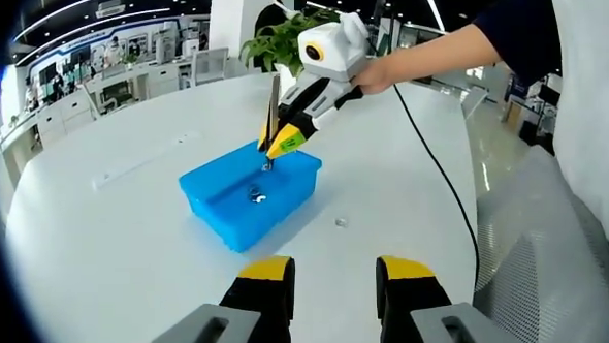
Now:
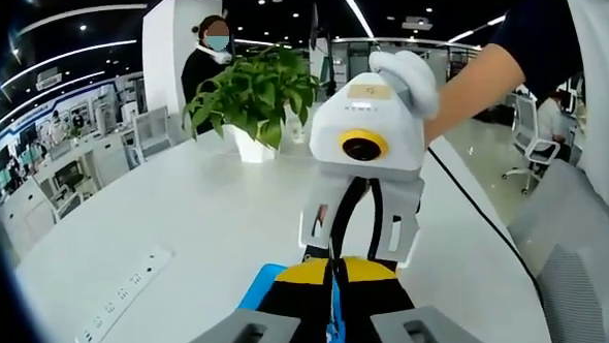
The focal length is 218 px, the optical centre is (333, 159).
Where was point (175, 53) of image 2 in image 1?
[245, 2]
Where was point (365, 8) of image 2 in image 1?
[438, 0]
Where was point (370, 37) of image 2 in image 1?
[440, 30]
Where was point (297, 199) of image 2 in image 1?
hidden
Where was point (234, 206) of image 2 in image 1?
[263, 119]
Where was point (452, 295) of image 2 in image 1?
[393, 215]
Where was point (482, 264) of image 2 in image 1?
[435, 209]
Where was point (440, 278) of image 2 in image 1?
[390, 199]
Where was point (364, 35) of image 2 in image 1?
[436, 26]
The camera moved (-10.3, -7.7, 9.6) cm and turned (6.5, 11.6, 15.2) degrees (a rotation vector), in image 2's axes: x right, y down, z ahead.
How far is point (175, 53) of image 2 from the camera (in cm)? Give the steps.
Same point in image 1: (245, 2)
Lens distortion: too large to triangulate
Depth by eye: about 209.9 cm
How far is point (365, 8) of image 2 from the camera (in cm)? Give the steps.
Same point in image 1: (438, 0)
Lens distortion: too large to triangulate
Depth by eye: about 397.0 cm
